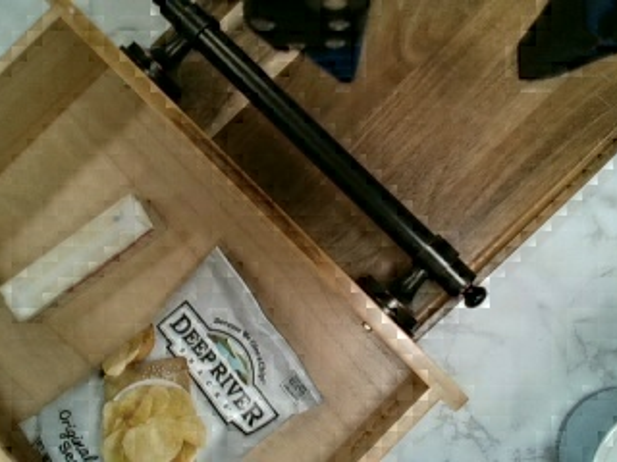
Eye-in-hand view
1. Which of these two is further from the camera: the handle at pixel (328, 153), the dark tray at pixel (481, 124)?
I'd go with the dark tray.
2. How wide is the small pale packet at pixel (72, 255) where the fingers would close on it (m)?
The small pale packet at pixel (72, 255): about 0.030 meters.
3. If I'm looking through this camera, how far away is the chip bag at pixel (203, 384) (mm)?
402 millimeters.
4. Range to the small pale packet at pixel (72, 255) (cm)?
It's roughly 41.4 centimeters from the lens.
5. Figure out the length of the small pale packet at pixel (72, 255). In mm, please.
Somewhere around 117 millimeters.
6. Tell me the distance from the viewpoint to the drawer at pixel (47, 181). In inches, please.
That's 18.0 inches.
